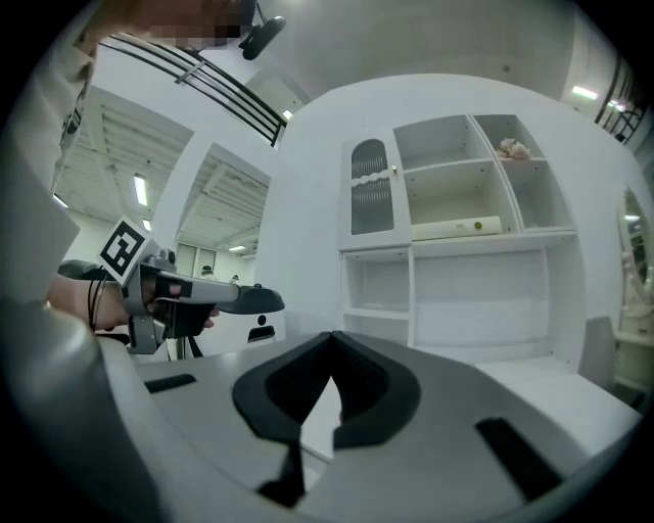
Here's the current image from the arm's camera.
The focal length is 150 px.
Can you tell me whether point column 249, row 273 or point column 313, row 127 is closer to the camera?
point column 313, row 127

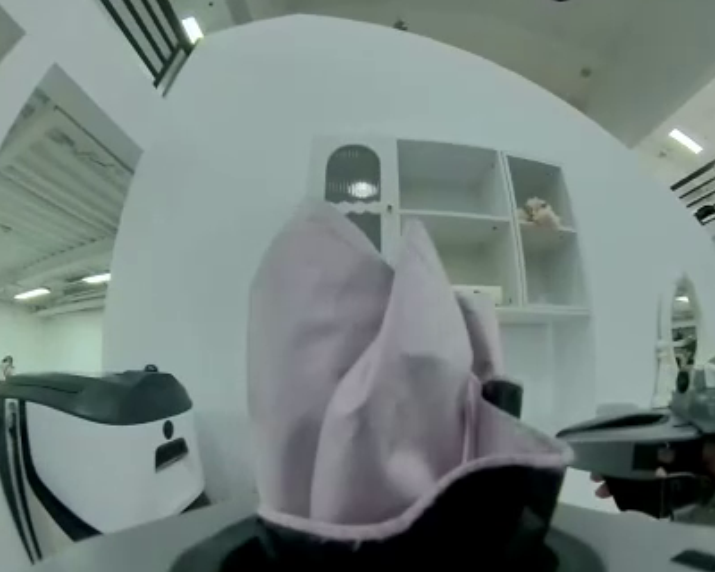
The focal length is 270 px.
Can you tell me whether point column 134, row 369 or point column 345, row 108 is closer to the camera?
point column 134, row 369

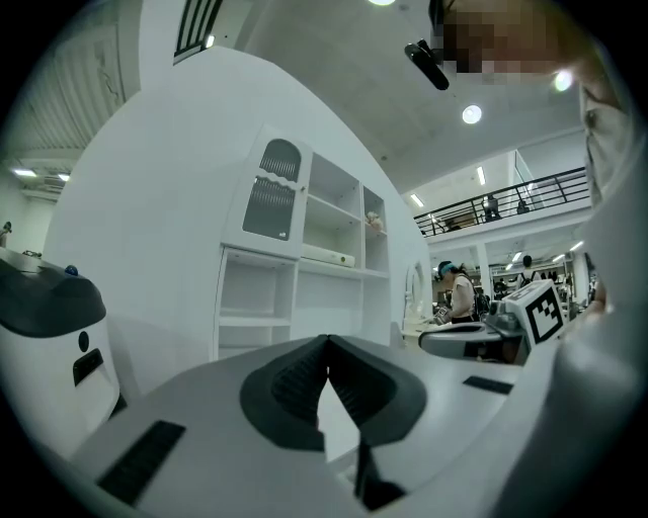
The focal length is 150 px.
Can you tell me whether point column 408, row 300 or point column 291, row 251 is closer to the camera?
point column 291, row 251

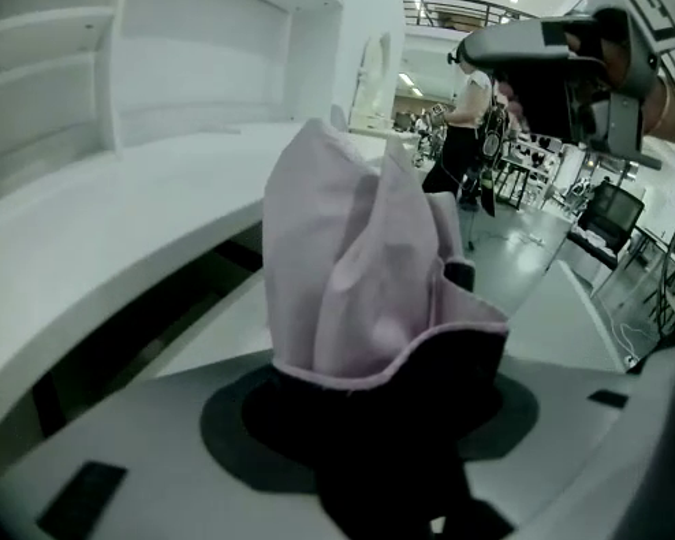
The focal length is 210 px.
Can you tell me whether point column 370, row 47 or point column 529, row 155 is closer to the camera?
point column 370, row 47

